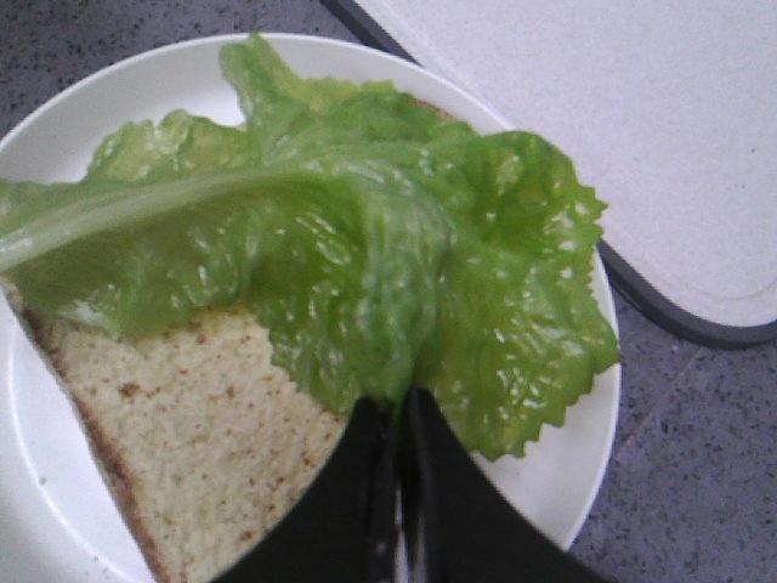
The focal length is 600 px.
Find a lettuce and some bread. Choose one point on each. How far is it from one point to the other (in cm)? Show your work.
Lettuce: pixel (406, 248), depth ~ 12.8 cm
Bread: pixel (209, 442), depth ~ 14.6 cm
Offset in the image plane ~ 6.6 cm
Depth offset = 14.6 - 12.8 = 1.8 cm
Total distance = sqrt(offset in the image plane**2 + depth offset**2) = sqrt(6.6**2 + 1.8**2) = 6.8 cm
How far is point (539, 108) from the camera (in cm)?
22.9
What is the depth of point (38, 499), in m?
0.150
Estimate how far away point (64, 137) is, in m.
0.177
